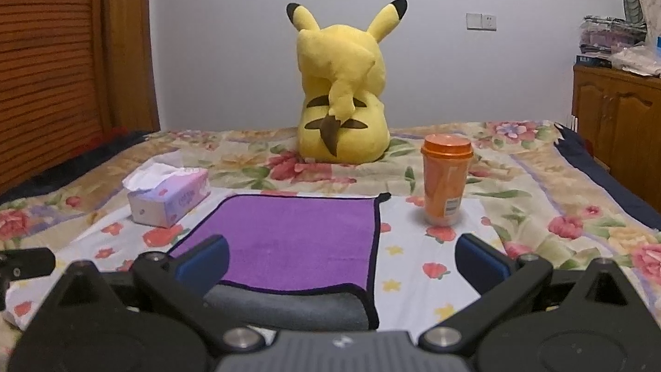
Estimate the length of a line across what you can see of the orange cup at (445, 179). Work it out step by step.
True size: about 6.7 cm
Endpoints: (423, 175), (465, 184)
Apparent size = sqrt((465 - 423)^2 + (184 - 175)^2) = 43 px
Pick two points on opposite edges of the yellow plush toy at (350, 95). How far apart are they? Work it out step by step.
True size: about 35.6 cm
Endpoints: (347, 26), (353, 163)
Apparent size = sqrt((353 - 347)^2 + (163 - 26)^2) = 137 px
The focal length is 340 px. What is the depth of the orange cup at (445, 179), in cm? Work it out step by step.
Distance = focal length * true size / apparent size = 340 * 6.7 / 43 = 53.0 cm
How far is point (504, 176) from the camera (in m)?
0.743
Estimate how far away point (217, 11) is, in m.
1.775
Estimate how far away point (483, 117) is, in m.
1.806
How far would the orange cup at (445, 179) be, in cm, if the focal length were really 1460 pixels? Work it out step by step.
Distance = focal length * true size / apparent size = 1460 * 6.7 / 43 = 227.5 cm
